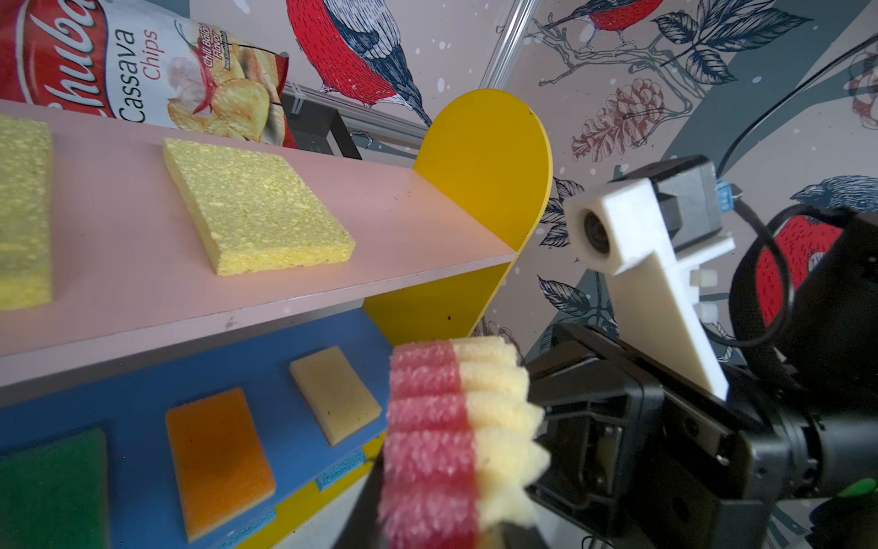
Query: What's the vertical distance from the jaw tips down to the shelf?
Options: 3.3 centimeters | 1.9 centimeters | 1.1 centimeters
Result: 3.3 centimeters
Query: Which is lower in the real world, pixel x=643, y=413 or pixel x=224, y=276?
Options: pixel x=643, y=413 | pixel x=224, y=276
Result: pixel x=224, y=276
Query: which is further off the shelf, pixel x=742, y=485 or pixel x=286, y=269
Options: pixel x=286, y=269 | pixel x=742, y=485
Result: pixel x=742, y=485
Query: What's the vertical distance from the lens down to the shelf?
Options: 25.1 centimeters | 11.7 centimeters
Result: 11.7 centimeters
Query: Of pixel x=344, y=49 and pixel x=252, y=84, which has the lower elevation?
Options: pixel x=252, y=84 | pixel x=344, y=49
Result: pixel x=252, y=84
